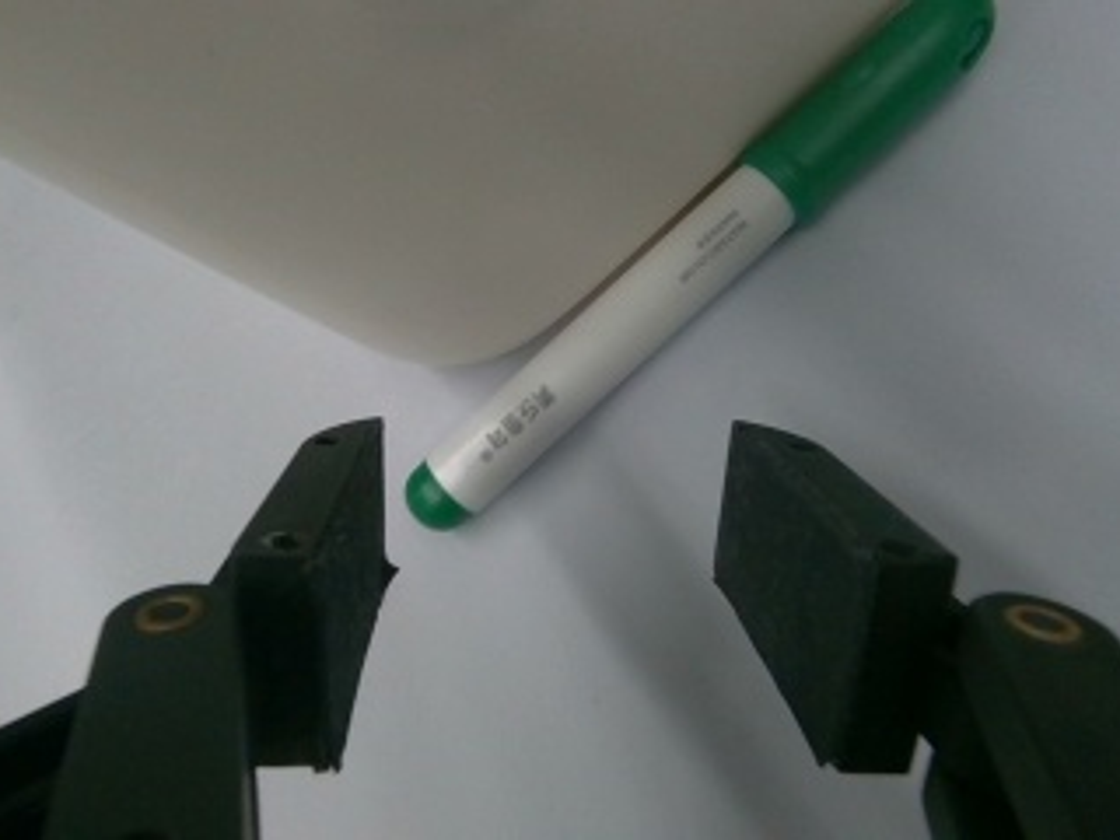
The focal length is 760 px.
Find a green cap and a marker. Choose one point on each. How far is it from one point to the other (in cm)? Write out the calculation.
Green cap: at (862, 106), depth ≈ 13.1 cm
Marker: at (806, 159), depth ≈ 13.2 cm
Gap in the image plane ≈ 1.3 cm
Depth gap = 13.2 − 13.1 = 0.1 cm
Straight-line distance = √(gap in the image plane² + depth gap²) = √(1.3² + 0.1²) = 1.3 cm
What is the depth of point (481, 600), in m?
0.15
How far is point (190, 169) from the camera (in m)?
0.08
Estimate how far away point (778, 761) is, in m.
0.13
